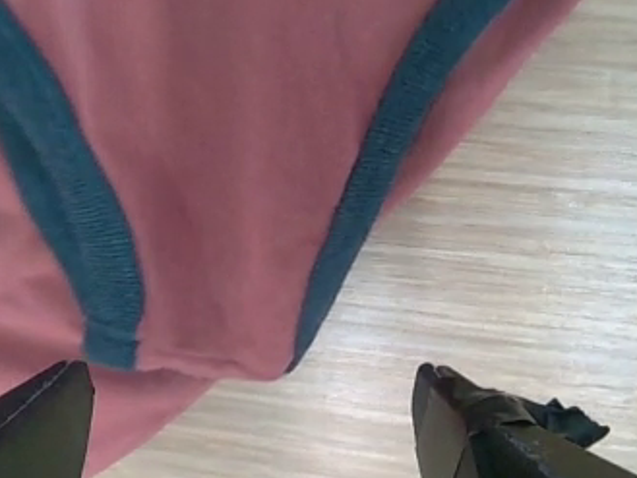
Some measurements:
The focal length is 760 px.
Operator: Quick sanity check: the point at x=401, y=415 more than 100 millimeters out from the camera?
Robot: yes
Operator: Estimate the camera's range to the point at x=316, y=26. Answer in mm. Number only.
Robot: 199
Operator: depth from camera for the point at x=51, y=86
Answer in mm. Number only.
Robot: 205
Operator: Roughly how far is the point at x=401, y=415 from the point at x=51, y=86 in the actual scene (mm)? Number only.
Robot: 142
Operator: Measure how far the point at x=529, y=200 and the point at x=455, y=136 are from each other. Answer in mm. Number only.
Robot: 28
Operator: Could you tell me how far apart the point at x=186, y=277 and the point at x=395, y=269 really are (mm)? Number only.
Robot: 60
